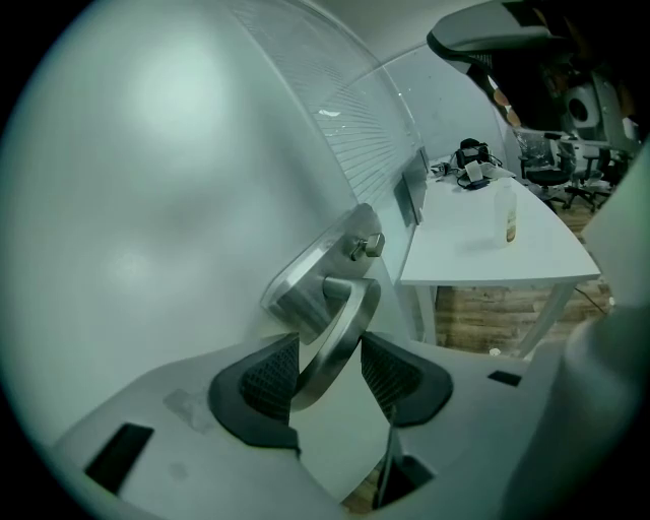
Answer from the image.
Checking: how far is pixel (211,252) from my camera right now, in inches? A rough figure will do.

6 inches.

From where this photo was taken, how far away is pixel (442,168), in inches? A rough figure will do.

39 inches.

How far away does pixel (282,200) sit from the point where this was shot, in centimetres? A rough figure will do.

22 centimetres.

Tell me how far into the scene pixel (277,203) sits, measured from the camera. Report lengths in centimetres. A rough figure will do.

20 centimetres.

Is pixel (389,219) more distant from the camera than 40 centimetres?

Yep.

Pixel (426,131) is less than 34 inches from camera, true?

Nope.

